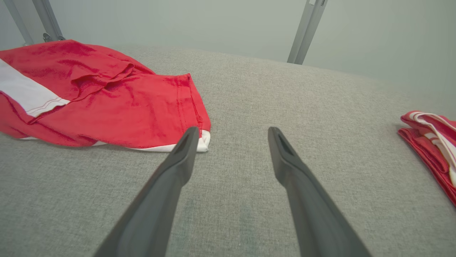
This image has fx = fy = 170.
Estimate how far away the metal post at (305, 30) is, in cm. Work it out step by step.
Actual size ≈ 6.8 cm
Endpoints: (297, 27), (314, 33)
Size in pixels = √((314 - 297)² + (33 - 27)²) = 18 px
Distance from the camera = focal length · actual size / size in pixels = 170 · 6.8 / 18 = 64.2 cm
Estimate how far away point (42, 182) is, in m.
0.144
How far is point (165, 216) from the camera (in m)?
0.065
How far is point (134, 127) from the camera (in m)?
0.185
